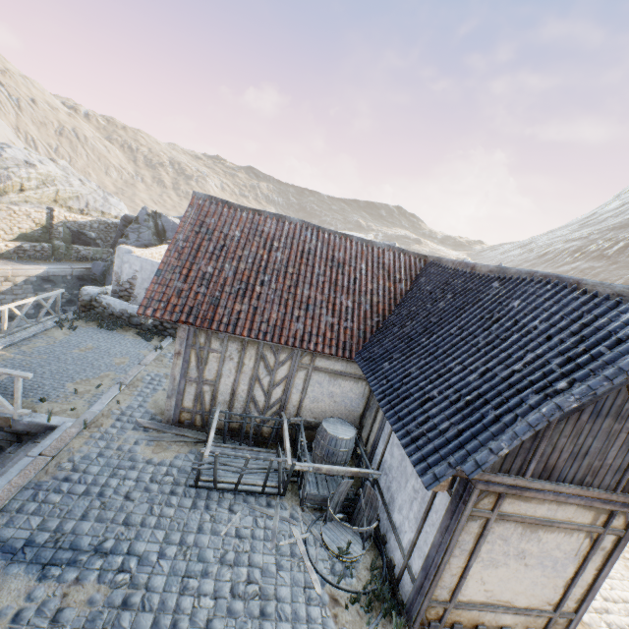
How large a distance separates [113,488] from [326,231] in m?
8.47

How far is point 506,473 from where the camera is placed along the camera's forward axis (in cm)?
450

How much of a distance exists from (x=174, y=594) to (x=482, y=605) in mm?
4872

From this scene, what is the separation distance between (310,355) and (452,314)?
3.55 meters

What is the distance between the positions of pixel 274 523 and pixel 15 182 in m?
30.5

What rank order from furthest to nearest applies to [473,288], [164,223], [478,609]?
[164,223]
[473,288]
[478,609]

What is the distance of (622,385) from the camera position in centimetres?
426

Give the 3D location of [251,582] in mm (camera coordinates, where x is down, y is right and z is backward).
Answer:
(4434, -1050, -5207)

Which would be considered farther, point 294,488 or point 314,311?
point 314,311

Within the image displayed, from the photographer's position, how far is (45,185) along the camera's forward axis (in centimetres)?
2562

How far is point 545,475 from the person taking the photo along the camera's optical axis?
458 cm

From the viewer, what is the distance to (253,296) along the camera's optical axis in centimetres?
823

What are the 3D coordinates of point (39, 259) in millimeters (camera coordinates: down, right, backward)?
(-3420, -17223, -19719)

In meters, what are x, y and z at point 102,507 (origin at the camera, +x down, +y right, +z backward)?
(3.54, -3.89, -5.77)

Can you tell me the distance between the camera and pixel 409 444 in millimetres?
4742

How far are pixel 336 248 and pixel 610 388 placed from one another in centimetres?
722

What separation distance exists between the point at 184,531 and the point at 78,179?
36.1 m

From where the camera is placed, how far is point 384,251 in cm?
1034

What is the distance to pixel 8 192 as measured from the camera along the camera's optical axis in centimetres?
2253

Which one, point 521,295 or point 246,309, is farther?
point 246,309

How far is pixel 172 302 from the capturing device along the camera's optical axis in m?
7.61

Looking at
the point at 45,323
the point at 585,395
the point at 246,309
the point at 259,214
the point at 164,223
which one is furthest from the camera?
the point at 164,223

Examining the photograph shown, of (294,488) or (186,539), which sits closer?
(186,539)
